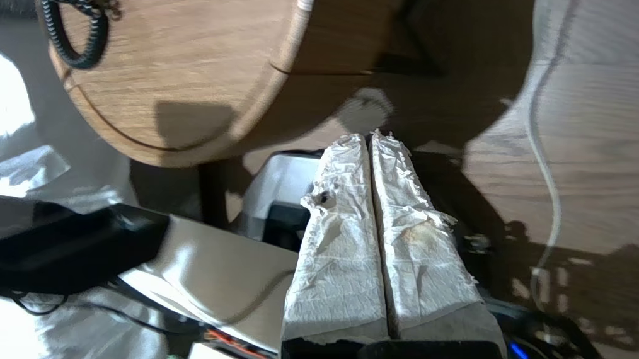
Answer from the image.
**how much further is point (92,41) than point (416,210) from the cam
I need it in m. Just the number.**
0.334

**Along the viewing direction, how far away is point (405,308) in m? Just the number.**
0.073

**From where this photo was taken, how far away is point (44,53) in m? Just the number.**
0.757

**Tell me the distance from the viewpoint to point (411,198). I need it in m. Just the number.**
0.095

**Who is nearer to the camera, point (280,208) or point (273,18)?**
point (273,18)

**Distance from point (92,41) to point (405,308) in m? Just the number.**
0.466

